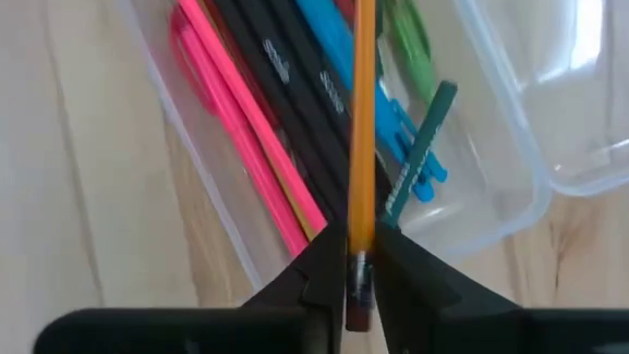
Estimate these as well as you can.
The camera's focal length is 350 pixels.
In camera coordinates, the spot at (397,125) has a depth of 15.9 centimetres.
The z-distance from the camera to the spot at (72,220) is 17.2 centimetres.
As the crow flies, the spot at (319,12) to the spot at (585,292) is 19.3 centimetres.
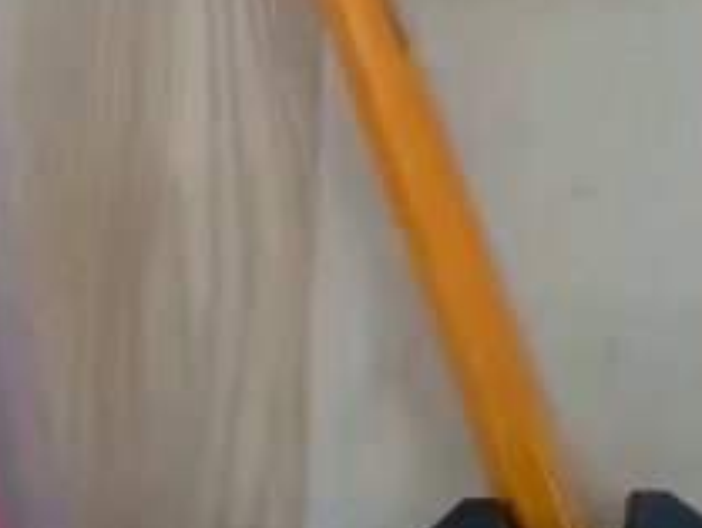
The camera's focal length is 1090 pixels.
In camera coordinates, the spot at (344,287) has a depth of 12.0 centimetres.
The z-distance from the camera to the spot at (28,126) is 13.1 centimetres.
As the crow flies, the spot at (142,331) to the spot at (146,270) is 0.7 centimetres.
